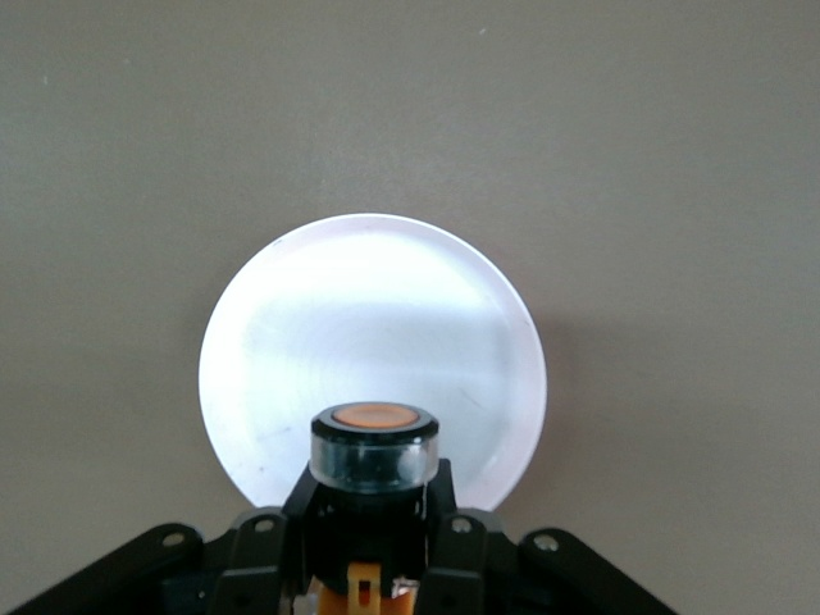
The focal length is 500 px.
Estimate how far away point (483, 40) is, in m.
0.258
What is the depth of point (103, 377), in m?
0.290
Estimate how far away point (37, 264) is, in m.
0.285
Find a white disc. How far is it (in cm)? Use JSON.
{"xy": [363, 306], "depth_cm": 27.1}
